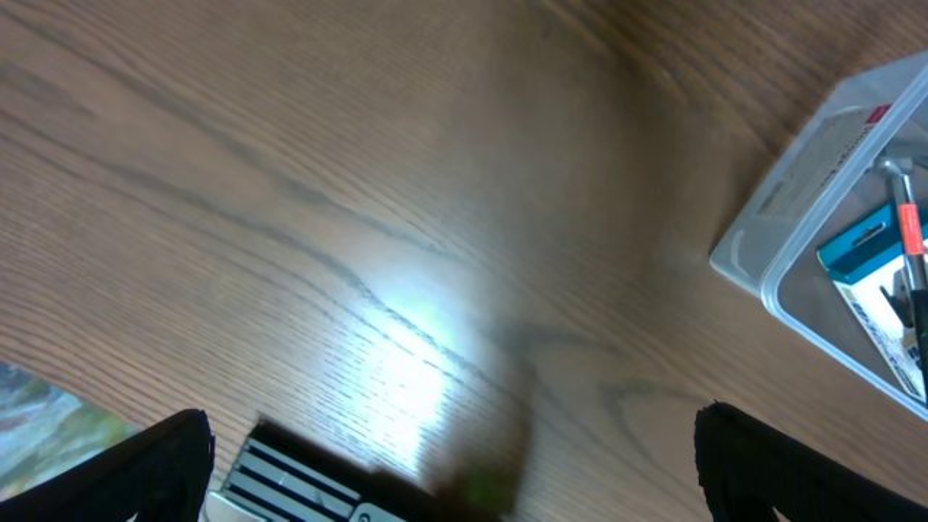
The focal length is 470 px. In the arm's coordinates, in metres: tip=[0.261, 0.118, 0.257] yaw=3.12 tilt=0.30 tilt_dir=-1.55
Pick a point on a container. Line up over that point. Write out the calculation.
Container: pixel (819, 190)
Spot straight below the gripper: (470, 250)
Offset right in the image: about 0.198 m
Offset up in the image: about 0.047 m
Image right, in the arm's axes = (cos(yaw), sin(yaw)) = (cos(3.12), sin(3.12)) = (-1.000, 0.022)
Image up, in the arm's axes = (-sin(yaw), cos(yaw)) = (-0.022, -1.000)
Move = offset right * image right + offset up * image up = 0.198 * (-1.000, 0.022) + 0.047 * (-0.022, -1.000) = (-0.199, -0.043) m
Goal = tip + move = (0.261, 0.118) + (-0.199, -0.043) = (0.062, 0.075) m
Distance to move = sqrt((-0.199)^2 + (-0.043)^2) = 0.204 m
Lined up before the move (within 0.02 m)? 0.204 >= 0.02, so no
